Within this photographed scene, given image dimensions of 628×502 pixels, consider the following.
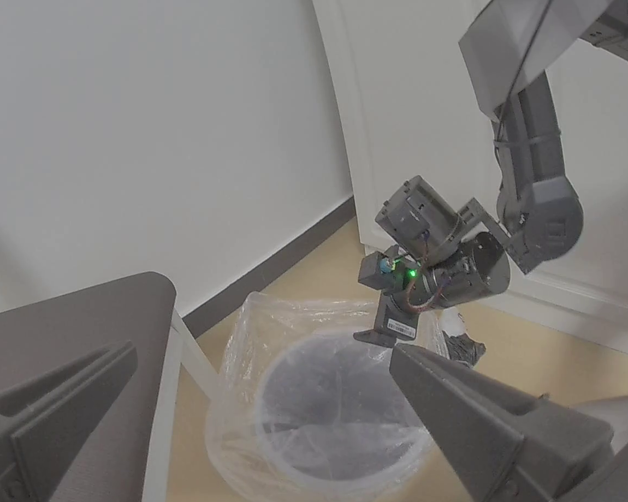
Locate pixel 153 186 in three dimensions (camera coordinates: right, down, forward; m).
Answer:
(-0.364, -0.142, 0.566)

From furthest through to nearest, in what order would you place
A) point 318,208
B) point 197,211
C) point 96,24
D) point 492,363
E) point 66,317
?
point 318,208, point 197,211, point 492,363, point 96,24, point 66,317

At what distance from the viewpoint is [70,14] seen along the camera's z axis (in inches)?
11.89

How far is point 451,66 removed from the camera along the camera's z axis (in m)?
0.424

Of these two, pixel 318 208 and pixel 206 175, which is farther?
pixel 318 208

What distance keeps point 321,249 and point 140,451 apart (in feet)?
3.015

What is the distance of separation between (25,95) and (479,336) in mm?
1099

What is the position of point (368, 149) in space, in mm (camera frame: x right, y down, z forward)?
(138, -240, 657)

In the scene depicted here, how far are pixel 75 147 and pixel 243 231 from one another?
0.490m

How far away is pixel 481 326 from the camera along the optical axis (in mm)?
651

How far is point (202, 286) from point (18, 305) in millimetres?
467

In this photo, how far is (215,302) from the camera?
78.9 cm

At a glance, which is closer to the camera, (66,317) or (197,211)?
(66,317)

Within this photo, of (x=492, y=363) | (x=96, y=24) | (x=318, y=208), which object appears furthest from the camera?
(x=318, y=208)

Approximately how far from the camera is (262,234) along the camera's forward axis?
848mm

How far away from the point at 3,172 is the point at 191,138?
1.394ft

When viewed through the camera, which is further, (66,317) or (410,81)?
(410,81)

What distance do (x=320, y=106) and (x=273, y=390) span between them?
2.737ft

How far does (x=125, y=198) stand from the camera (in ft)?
1.727

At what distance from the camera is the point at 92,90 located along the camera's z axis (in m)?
0.399

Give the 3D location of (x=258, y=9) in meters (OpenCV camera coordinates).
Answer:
(-0.129, -0.661, 0.595)

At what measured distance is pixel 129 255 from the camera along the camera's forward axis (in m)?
0.571

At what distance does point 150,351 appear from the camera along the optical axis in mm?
200
